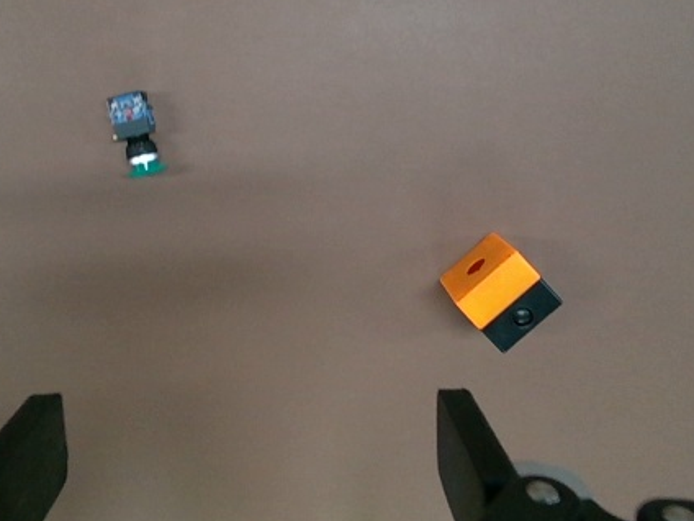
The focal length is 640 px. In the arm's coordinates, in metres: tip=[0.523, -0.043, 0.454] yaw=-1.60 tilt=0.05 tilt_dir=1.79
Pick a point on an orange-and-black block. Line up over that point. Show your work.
Orange-and-black block: pixel (495, 287)
Spot straight below the gripper: (298, 172)
Error right in the image ≈ 0.174 m
Error up in the image ≈ -0.095 m
Image right, in the arm's axes = (cos(yaw), sin(yaw)) = (cos(-1.60), sin(-1.60)) = (-0.029, -1.000)
Image up, in the arm's axes = (-sin(yaw), cos(yaw)) = (1.000, -0.029)
Move = error right × image right + error up × image up = 0.174 × (-0.029, -1.000) + (-0.095) × (1.000, -0.029) = (-0.100, -0.171) m
Target = tip + move = (0.523, -0.043) + (-0.100, -0.171) = (0.423, -0.214) m
Length of the move = √((-0.100)² + (-0.171)²) = 0.198 m
Lined up already (within 0.02 m)? 0.198 ≥ 0.02, so no
